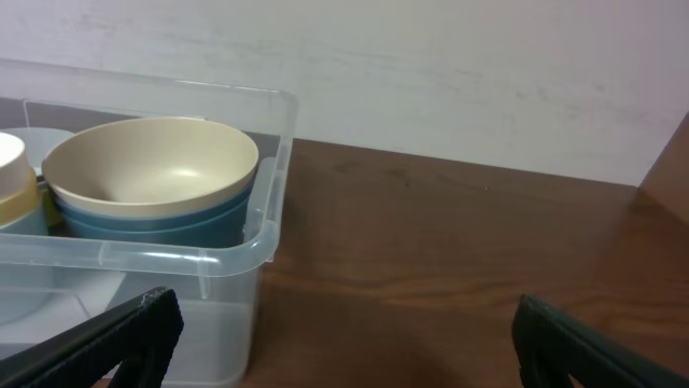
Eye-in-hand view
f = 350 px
Does the hand have to go higher or lower in its camera image to point at the container at 58,97?
(A) up
(B) down
Answer: (A) up
Along the direction of approach, how far does the container at 58,97 lie ahead of the tips?
(A) 29.6 cm
(B) 55.7 cm
Answer: (A) 29.6 cm
Where is the container at 58,97 left-right relative to the gripper fingers, and how far?
(A) 29.8 cm left
(B) 29.8 cm right
Answer: (A) 29.8 cm left
